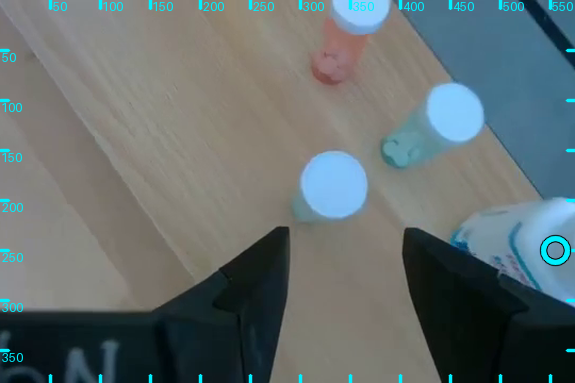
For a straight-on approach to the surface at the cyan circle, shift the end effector 0.085 metres right and 0.014 metres down.
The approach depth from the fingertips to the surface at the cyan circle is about 0.023 metres.
